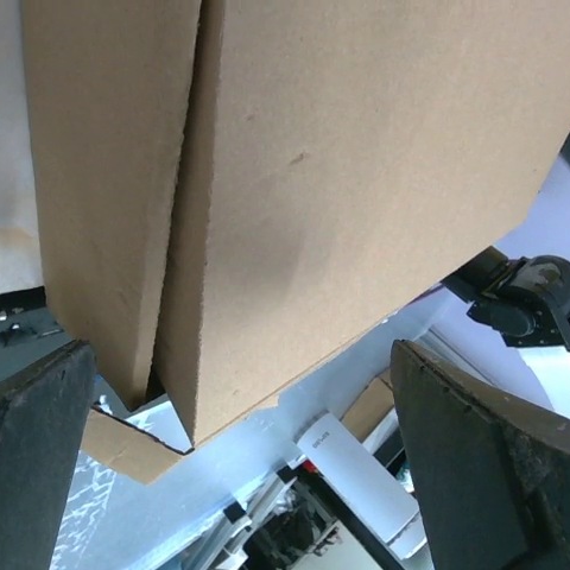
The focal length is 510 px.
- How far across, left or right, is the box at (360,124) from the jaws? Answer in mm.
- Right by 30 mm
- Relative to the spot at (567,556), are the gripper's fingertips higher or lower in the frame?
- Higher
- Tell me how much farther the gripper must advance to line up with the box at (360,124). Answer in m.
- 0.034 m
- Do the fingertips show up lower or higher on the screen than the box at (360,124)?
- Lower
